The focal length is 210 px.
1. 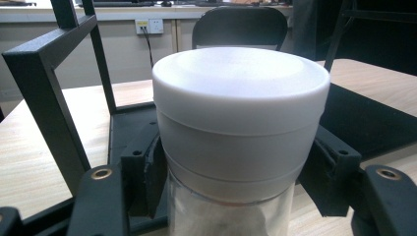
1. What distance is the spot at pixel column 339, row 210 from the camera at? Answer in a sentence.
I'd estimate 0.076m.
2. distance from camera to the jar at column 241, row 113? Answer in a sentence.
That's 0.055m.
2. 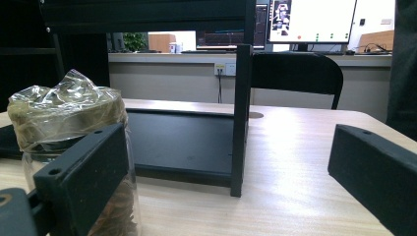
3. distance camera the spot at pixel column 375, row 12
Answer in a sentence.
It's roughly 2.319m from the lens.
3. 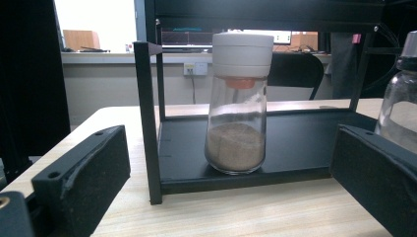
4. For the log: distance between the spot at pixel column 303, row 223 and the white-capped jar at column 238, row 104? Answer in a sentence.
I'd say 0.132m.
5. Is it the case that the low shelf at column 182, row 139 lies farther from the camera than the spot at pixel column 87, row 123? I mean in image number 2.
Yes
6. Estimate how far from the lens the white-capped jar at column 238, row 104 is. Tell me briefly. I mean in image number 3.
0.227m from the camera.
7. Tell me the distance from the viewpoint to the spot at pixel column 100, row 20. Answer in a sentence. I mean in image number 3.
It's about 3.400m away.
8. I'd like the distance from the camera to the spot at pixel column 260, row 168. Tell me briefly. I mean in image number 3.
Around 0.264m.
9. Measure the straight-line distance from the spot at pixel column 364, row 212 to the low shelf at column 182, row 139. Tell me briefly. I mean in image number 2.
About 0.252m.
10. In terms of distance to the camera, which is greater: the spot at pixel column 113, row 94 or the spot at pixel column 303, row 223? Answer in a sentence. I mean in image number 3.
The spot at pixel column 113, row 94 is more distant.
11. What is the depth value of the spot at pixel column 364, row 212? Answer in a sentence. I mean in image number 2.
That's 0.221m.
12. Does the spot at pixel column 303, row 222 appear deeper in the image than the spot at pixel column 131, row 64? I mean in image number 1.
No
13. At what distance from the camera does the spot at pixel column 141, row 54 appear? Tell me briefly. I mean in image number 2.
Estimated at 1.751m.
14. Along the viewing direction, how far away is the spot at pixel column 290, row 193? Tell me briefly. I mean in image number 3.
Estimated at 0.250m.
